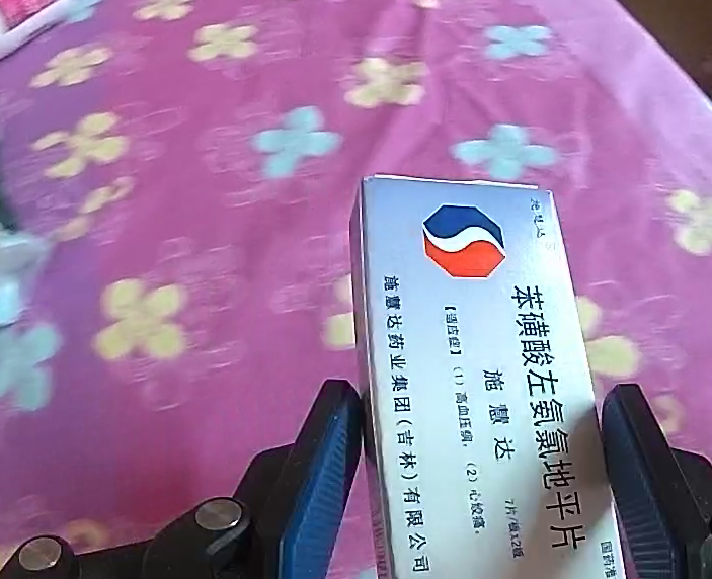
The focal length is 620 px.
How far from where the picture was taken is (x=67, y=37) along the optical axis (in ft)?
1.07

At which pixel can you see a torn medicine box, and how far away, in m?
(489,447), 0.109 m

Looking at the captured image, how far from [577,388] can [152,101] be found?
25.0cm

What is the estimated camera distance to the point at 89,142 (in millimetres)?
273

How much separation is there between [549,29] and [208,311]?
0.25 m

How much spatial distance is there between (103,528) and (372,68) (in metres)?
0.24

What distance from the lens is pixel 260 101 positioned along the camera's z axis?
0.28 meters

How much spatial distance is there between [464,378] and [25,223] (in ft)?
0.71

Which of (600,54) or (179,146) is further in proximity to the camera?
(600,54)

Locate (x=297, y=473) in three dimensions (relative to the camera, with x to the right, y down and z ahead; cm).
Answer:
(-1.0, 2.8, 9.3)

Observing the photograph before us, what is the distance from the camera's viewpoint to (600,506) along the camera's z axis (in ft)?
0.35

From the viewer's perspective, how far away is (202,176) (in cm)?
25.8

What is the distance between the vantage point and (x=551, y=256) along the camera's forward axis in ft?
0.42

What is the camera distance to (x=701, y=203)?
9.71 inches

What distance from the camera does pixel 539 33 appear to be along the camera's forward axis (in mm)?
319

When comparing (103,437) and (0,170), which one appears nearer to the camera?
(103,437)

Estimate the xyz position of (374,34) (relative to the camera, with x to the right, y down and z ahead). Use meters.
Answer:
(0.006, -0.135, 0.315)

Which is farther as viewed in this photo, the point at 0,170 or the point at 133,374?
the point at 0,170
